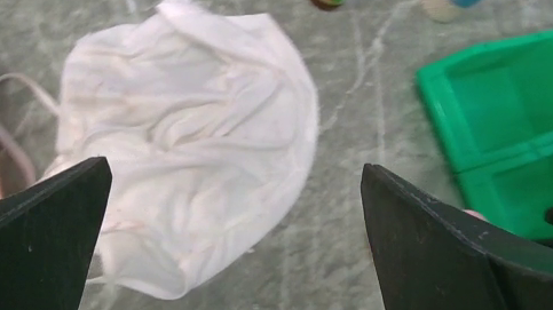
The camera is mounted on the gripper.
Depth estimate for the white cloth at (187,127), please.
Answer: 40.1 cm
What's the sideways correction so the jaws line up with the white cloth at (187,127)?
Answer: 5.5 cm left
